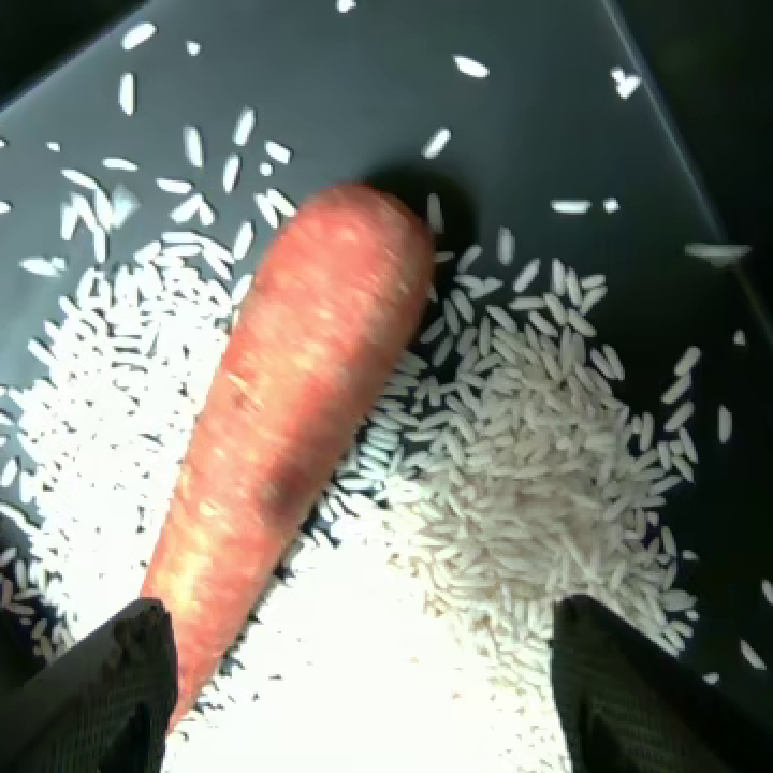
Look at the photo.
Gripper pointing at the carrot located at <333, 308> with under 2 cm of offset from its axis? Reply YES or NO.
NO
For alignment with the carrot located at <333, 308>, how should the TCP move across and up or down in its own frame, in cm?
left: 0.2 cm, then up: 3.7 cm
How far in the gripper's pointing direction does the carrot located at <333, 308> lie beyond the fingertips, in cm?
approx. 2.8 cm
